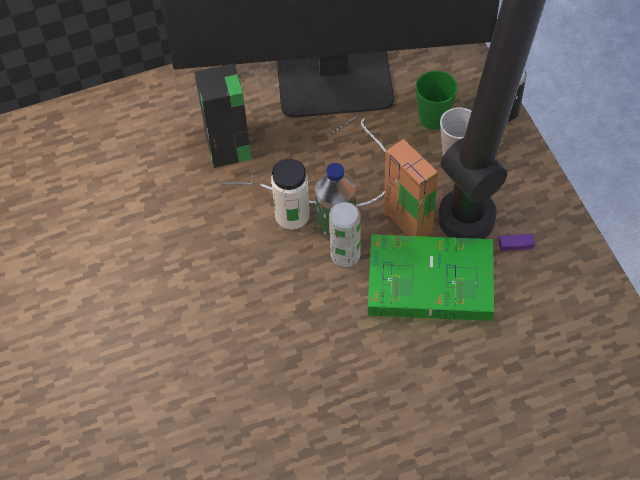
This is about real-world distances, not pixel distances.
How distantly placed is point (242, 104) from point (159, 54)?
0.618 m

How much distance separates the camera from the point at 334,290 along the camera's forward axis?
2072 mm

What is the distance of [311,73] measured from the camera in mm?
2329

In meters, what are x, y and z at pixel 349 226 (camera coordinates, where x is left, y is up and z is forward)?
(-0.050, 0.023, 1.987)

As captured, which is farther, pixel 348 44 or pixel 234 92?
pixel 348 44

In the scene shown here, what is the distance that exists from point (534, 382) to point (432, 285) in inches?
9.36

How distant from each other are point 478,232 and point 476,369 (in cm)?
25.5

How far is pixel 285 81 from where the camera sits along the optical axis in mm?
2319

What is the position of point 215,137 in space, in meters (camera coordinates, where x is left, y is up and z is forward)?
(0.190, 0.186, 2.148)

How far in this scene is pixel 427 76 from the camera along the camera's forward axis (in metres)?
2.218

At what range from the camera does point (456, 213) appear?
82.33 inches

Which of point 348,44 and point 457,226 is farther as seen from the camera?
point 348,44

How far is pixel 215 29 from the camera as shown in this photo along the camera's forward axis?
217.2 centimetres

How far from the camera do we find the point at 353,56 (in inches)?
92.50

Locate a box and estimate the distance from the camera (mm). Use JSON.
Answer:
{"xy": [223, 114], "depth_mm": 2100}

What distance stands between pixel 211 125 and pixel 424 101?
1.299 ft

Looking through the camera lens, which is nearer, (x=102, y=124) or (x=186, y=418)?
(x=186, y=418)

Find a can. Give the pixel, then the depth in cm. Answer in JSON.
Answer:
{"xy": [344, 234], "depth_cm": 200.3}

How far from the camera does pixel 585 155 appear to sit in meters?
3.008
